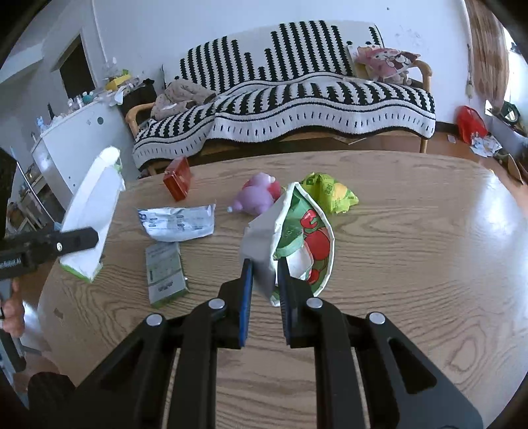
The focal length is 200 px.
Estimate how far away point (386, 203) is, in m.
0.256
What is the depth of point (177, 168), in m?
0.361
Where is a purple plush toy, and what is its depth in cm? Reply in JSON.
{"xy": [257, 195], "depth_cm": 27.4}
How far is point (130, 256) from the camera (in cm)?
28.9
